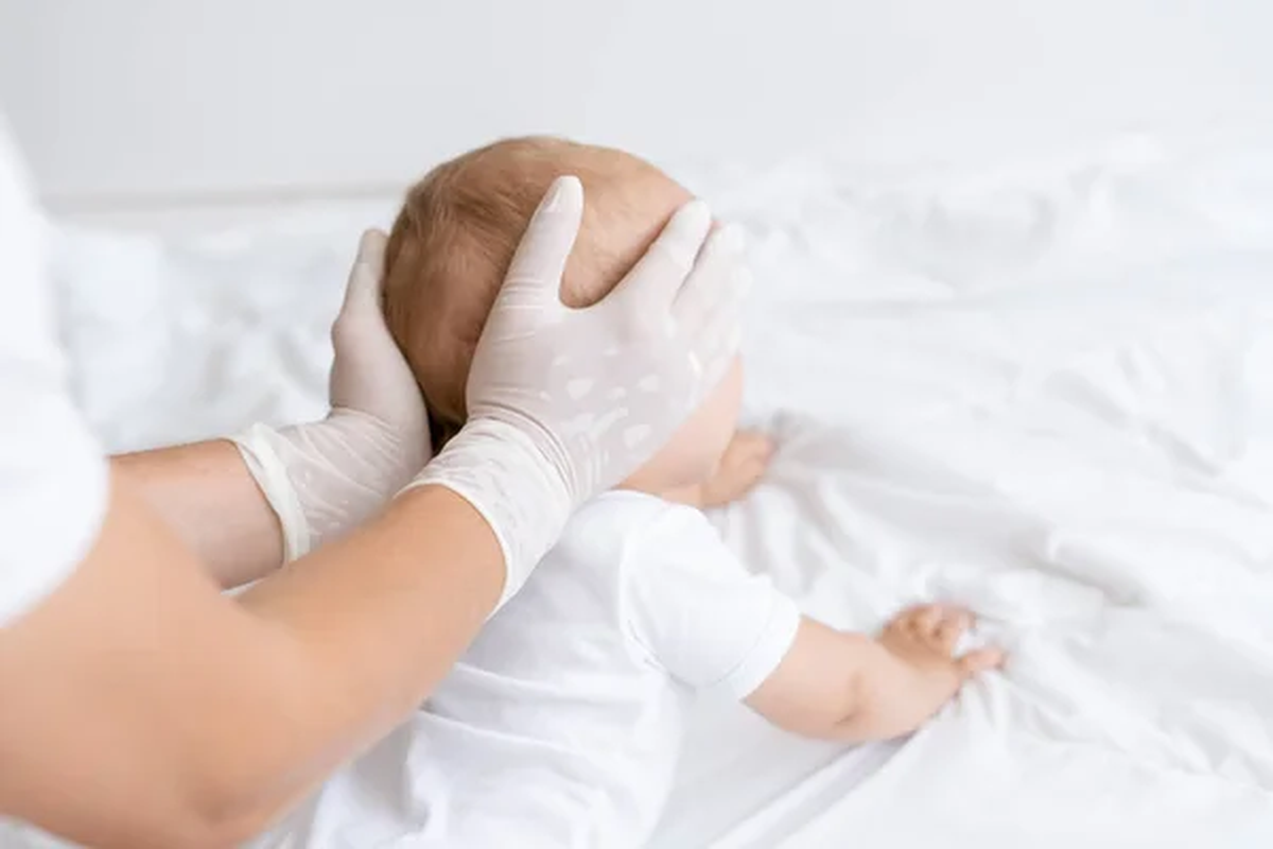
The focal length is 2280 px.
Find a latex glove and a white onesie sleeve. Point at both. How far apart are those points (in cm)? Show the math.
Latex glove: at (586, 372), depth ≈ 90.0 cm
White onesie sleeve: at (705, 608), depth ≈ 92.2 cm
Difference across the image ≈ 10.6 cm
Depth difference = 92.2 - 90.0 = 2.2 cm
Total distance = √(difference across the image² + depth difference²) = √(10.6² + 2.2²) = 10.8 cm
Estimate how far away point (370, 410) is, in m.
0.993
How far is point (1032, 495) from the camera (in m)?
1.109
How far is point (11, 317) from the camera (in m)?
0.675
